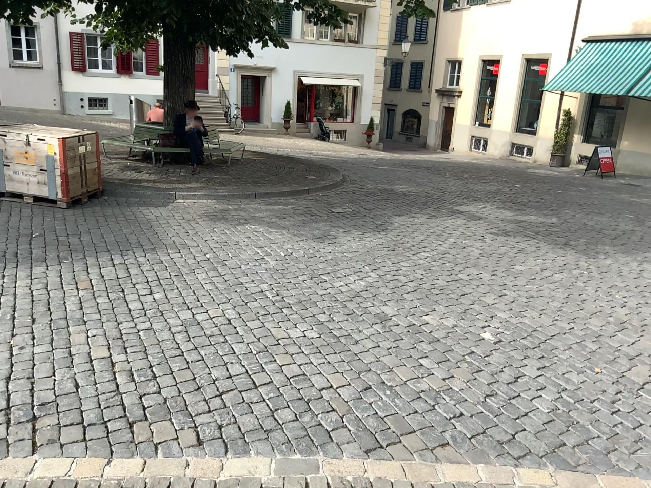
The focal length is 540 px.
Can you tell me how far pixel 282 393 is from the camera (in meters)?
3.60

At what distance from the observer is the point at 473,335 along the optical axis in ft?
15.0

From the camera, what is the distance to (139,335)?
4.21 metres

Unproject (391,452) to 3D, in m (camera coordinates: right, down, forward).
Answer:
(0.41, 1.20, 3.13)

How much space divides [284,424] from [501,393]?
1.55 metres

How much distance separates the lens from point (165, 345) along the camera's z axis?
409 cm

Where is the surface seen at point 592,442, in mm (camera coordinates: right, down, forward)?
(1685, 1226, 3354)

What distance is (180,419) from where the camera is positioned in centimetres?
328

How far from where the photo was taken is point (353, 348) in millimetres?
4254

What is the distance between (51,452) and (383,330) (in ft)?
8.62

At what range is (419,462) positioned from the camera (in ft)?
10.0

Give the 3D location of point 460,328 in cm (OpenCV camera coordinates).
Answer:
(122, 73, 470)

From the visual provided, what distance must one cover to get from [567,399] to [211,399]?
7.99 ft

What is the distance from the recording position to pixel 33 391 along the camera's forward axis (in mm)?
3408

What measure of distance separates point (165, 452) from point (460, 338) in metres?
2.56

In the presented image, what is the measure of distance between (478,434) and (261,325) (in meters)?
1.94

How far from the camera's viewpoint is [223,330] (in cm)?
439
